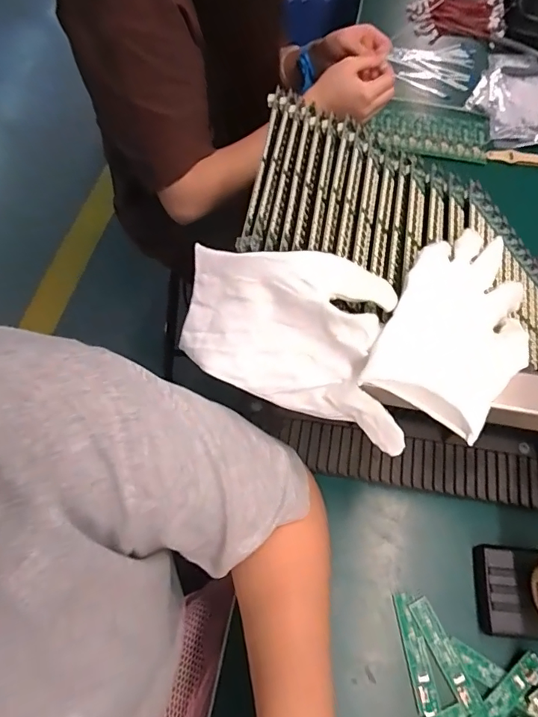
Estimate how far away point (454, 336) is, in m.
0.31
